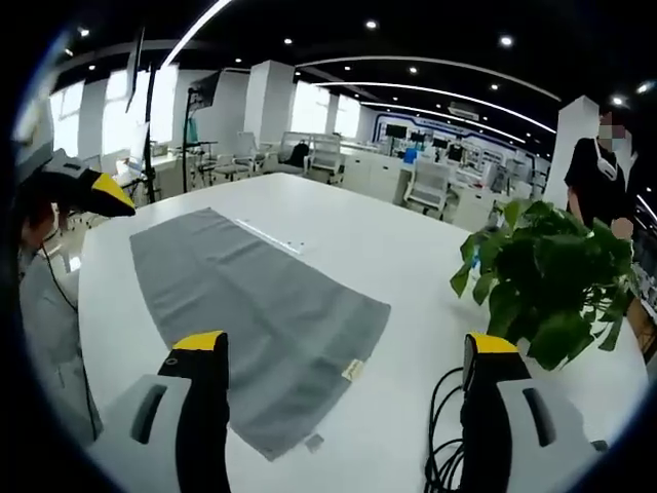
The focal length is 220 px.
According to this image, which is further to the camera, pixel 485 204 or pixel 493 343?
pixel 485 204

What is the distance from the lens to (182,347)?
6.8 centimetres

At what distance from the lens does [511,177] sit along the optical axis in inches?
91.39

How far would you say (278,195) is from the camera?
90.3cm

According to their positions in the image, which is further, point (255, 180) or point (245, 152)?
point (245, 152)

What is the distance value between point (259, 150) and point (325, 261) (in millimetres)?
3849

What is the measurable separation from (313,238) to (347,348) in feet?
1.156

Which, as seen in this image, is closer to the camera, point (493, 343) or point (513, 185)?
point (493, 343)

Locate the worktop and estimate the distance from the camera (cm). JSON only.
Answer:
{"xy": [411, 257], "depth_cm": 58.7}

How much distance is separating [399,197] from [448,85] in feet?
11.337

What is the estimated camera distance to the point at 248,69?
3.661 m

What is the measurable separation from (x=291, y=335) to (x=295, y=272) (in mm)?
167

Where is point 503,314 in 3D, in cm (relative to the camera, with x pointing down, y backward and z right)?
(10.5, -22.7, 22.8)

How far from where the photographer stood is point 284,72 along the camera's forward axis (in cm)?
365.0

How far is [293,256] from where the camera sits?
1.687 ft

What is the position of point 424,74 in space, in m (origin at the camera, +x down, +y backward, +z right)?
(-3.554, -3.420, 1.813)

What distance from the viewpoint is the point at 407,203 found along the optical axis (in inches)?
116.68

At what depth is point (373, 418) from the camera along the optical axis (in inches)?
8.10
